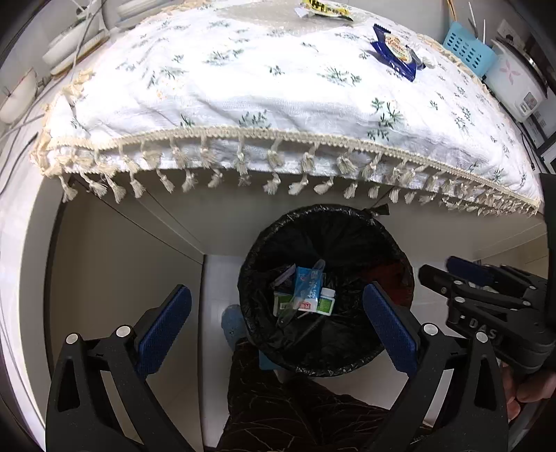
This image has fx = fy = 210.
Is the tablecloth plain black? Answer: No, it is white with a printed pattern.
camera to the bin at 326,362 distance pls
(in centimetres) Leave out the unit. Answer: 30
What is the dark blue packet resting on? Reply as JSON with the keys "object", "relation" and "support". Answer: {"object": "dark blue packet", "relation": "on", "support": "patterned white tablecloth"}
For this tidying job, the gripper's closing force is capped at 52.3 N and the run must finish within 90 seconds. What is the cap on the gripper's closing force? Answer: 52.3 N
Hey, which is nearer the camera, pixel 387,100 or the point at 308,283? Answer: pixel 387,100
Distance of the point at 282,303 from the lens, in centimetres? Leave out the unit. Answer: 45
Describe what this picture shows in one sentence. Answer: A gripper with dark blue-grey pads is in front of a table with a tasselled, patterned white cloth, and a black-lined bin holding a few small items sits below the table edge.
